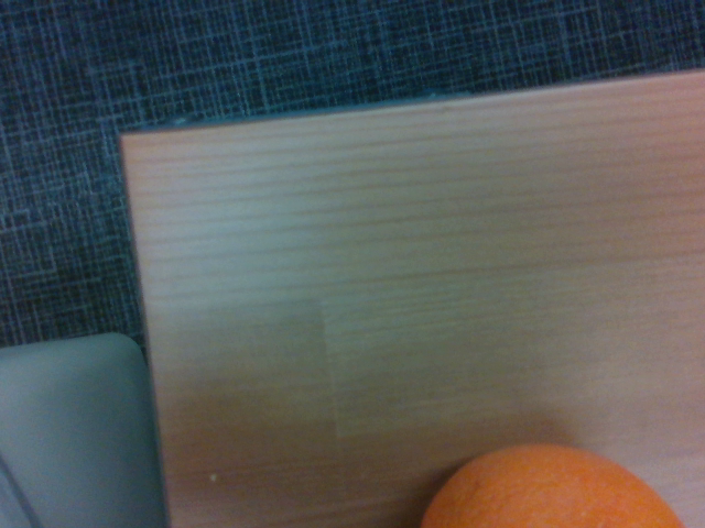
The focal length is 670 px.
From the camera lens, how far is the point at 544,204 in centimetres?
13.8

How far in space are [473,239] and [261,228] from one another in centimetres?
4.3

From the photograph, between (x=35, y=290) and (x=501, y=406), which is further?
(x=35, y=290)

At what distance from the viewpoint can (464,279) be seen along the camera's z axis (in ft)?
0.45

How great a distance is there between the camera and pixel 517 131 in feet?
0.45

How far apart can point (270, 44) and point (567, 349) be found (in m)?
0.47

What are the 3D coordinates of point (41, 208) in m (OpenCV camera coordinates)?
(-0.256, -0.040, 0.551)

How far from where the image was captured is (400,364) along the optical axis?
0.454ft

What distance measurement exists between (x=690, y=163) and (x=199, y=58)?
1.559 feet

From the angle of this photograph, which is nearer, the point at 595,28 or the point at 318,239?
the point at 318,239

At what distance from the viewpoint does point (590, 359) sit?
0.14 metres

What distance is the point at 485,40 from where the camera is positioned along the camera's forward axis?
0.56 meters

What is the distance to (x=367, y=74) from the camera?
0.56 m

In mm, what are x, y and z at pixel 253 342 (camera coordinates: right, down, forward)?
(-21, 17, 137)

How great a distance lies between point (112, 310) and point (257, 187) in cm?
46.8

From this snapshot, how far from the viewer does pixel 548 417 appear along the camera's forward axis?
5.53 inches

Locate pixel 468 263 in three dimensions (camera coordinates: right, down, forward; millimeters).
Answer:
(24, 1, 138)

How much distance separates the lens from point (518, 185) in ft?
0.45

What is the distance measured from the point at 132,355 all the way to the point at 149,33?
0.860 ft

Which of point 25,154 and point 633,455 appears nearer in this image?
point 633,455
